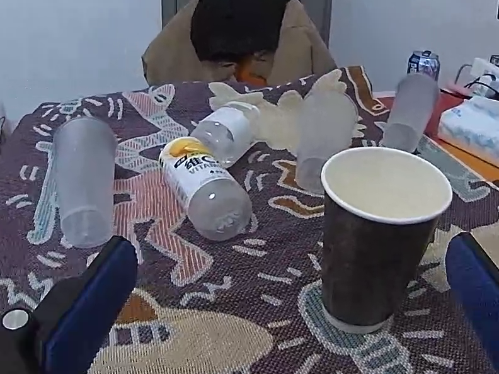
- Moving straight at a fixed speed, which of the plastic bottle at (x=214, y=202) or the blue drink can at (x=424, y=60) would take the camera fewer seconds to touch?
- The plastic bottle
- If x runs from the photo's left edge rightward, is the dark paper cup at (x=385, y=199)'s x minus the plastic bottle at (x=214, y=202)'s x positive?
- Yes
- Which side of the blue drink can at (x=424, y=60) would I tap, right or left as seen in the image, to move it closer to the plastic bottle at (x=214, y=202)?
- Right
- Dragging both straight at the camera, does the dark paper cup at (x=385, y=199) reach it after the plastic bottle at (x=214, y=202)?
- No
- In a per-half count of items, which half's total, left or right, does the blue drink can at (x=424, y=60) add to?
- Right
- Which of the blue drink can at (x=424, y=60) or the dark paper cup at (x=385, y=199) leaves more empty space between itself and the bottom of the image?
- The blue drink can
